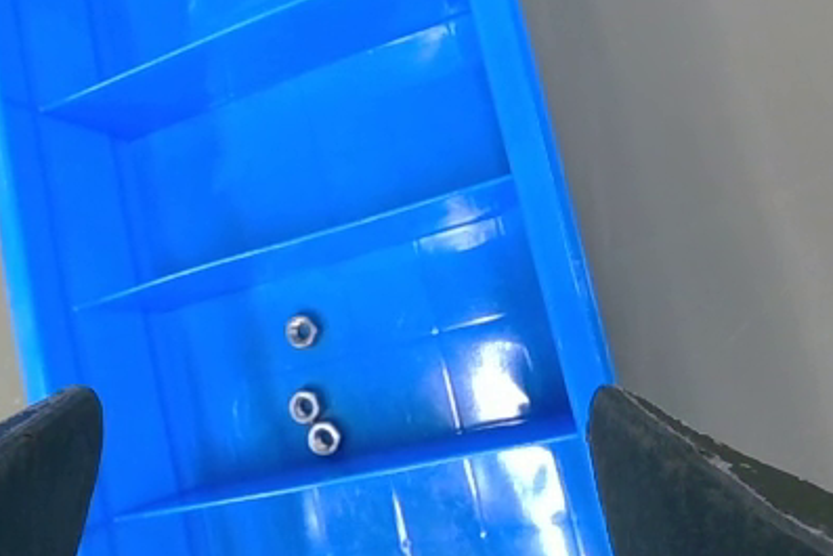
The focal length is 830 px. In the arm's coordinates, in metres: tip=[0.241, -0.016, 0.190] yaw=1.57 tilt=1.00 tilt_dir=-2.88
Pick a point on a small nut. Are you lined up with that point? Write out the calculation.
Small nut: at (324, 439)
Where the gripper would land if lowered straight down: (523, 378)
Gap right in the picture ≈ -0.083 m
Gap up in the picture ≈ -0.026 m
Picture right, in the arm's axes = (cos(yaw), sin(yaw)) = (cos(1.57), sin(1.57)) = (0.001, 1.000)
Picture up, in the arm's axes = (-sin(yaw), cos(yaw)) = (-1.000, 0.001)
Move = gap right * picture right + gap up * picture up = -0.083 * (0.001, 1.000) + (-0.026) * (-1.000, 0.001) = (0.026, -0.083) m
Goal = tip + move = (0.241, -0.016) + (0.026, -0.083) = (0.267, -0.099) m
Distance to move = sqrt(0.026^2 + (-0.083)^2) = 0.087 m
Lined up (within 0.02 m)? 0.087 >= 0.02, so no
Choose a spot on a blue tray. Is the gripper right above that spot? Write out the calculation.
Blue tray: at (263, 110)
Where the gripper would land if lowered straight down: (523, 378)
Gap right in the picture ≈ -0.109 m
Gap up in the picture ≈ 0.114 m
Picture right, in the arm's axes = (cos(yaw), sin(yaw)) = (cos(1.57), sin(1.57)) = (0.001, 1.000)
Picture up, in the arm's axes = (-sin(yaw), cos(yaw)) = (-1.000, 0.001)
Move = gap right * picture right + gap up * picture up = -0.109 * (0.001, 1.000) + 0.114 * (-1.000, 0.001) = (-0.114, -0.109) m
Goal = tip + move = (0.241, -0.016) + (-0.114, -0.109) = (0.127, -0.125) m
Distance to move = sqrt((-0.114)^2 + (-0.109)^2) = 0.158 m
Lined up (within 0.02 m)? 0.158 >= 0.02, so no
